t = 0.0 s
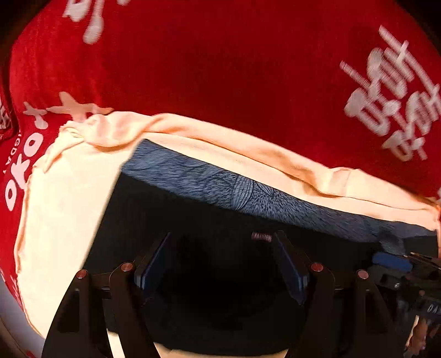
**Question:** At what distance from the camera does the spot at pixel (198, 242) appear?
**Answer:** 0.150 metres

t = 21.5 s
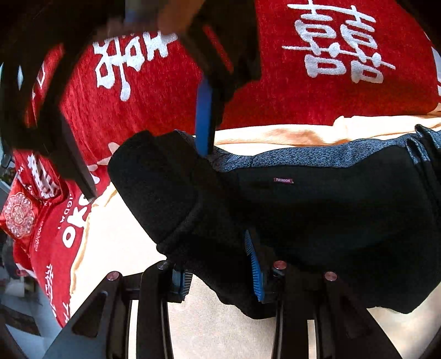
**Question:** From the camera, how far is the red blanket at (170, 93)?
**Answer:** 0.214 metres

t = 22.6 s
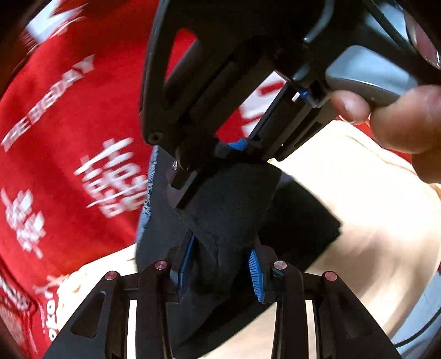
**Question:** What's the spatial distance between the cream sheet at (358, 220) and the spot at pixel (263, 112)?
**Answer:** 0.267 metres

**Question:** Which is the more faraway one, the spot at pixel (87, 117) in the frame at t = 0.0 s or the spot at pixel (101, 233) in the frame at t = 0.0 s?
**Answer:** The spot at pixel (87, 117) in the frame at t = 0.0 s

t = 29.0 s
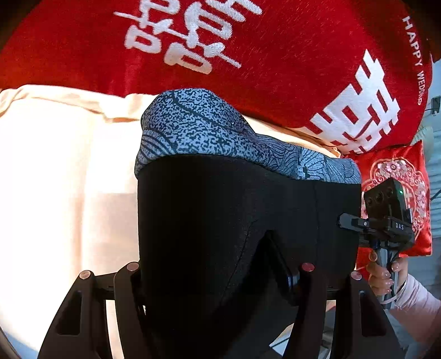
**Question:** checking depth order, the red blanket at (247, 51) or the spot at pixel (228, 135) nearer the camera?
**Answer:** The spot at pixel (228, 135)

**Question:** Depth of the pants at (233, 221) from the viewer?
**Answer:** 0.081 metres

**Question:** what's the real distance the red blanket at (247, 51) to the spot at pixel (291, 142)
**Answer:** 0.226 metres

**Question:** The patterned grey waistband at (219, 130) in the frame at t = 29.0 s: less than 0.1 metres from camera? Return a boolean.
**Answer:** True

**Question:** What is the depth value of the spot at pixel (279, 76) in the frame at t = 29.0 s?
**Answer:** 0.208 metres

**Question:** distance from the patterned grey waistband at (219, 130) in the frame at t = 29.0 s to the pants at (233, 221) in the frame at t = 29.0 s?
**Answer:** 0.043 metres

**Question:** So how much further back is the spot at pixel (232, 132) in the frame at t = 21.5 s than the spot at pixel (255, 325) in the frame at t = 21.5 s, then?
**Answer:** 0.133 metres

